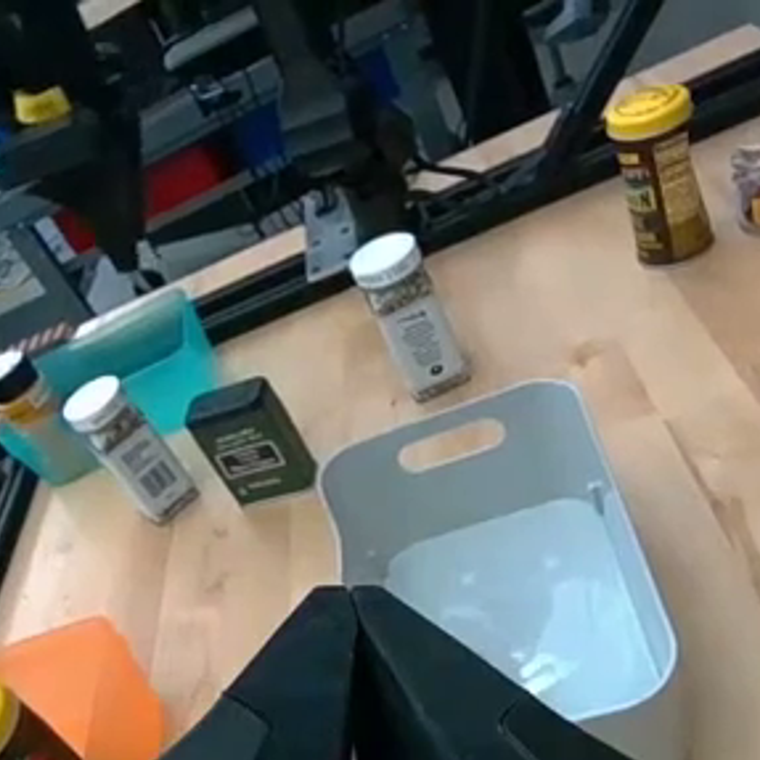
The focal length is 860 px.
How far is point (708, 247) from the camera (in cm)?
57.5
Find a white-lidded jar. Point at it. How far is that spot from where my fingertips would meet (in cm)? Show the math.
Where the fingertips would meet: pixel (351, 635), depth: about 11.0 cm
White-lidded jar: pixel (390, 276), depth: about 53.8 cm
Forward = object depth - fingertip depth = 53.8 - 11.0 = 42.8 cm
Right of the fingertips: about 6.4 cm
Down from the fingertips: about -14.9 cm
Distance = sqrt(forward^2 + right^2 + down^2) = sqrt(42.8^2 + 6.4^2 + (-14.9)^2) = 45.8 cm
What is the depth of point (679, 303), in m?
0.550
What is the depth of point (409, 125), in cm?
73.2
